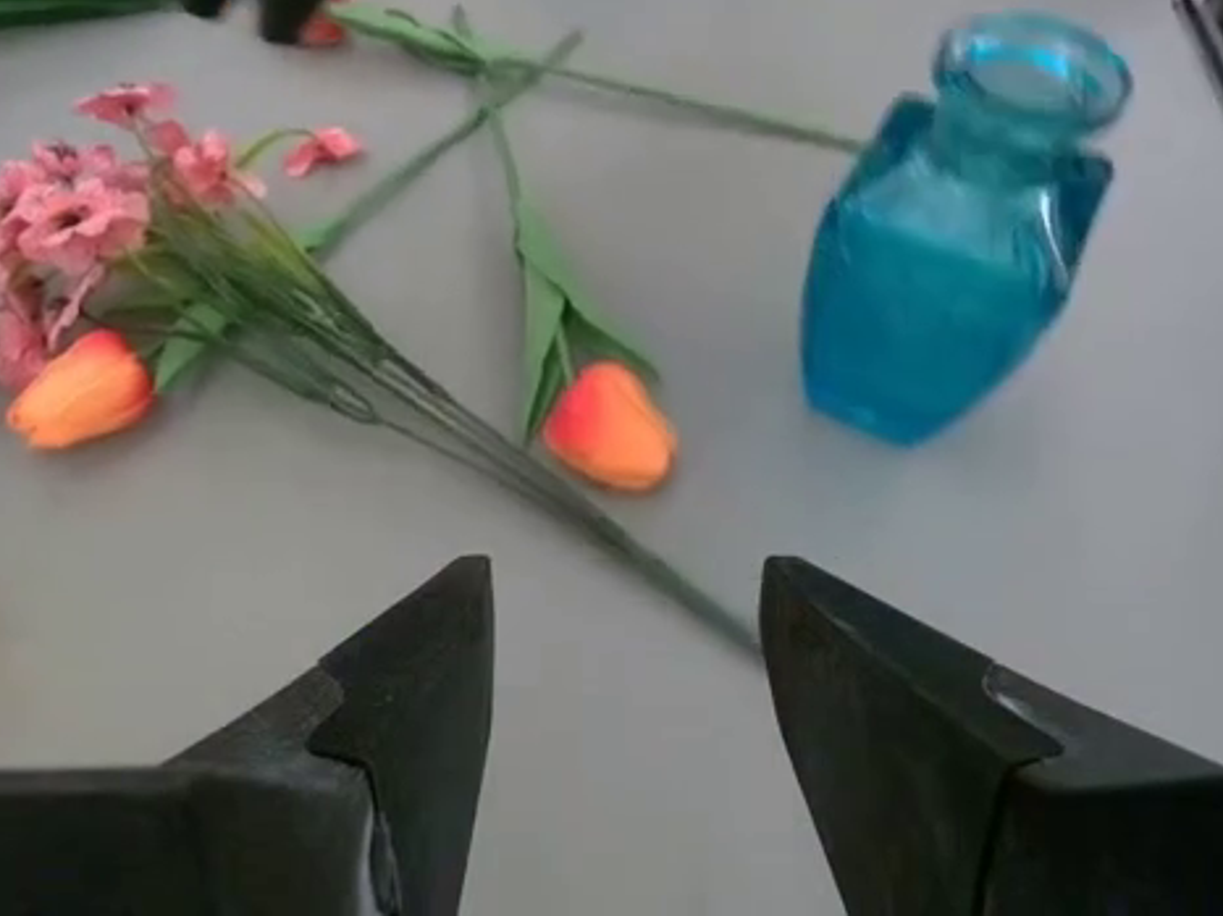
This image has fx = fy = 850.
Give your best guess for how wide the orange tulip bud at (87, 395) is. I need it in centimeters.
3.1 cm.

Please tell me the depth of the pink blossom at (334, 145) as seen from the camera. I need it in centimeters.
38.3 cm.

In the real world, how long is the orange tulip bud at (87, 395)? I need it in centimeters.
4.6 cm.

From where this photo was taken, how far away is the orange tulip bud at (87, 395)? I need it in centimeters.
28.0 cm.

